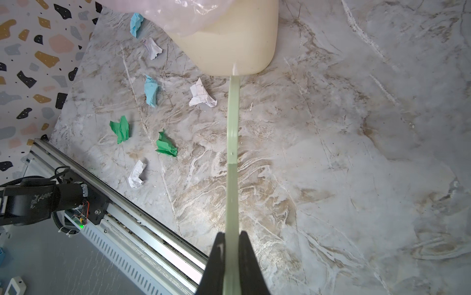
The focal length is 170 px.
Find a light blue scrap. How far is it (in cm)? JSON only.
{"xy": [151, 86], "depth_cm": 41.9}
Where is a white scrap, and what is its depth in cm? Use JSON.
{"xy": [135, 181], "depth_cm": 39.8}
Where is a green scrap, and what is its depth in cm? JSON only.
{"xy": [120, 128], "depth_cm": 43.3}
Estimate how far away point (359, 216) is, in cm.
27.7
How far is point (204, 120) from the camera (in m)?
0.39
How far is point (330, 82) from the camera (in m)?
0.32
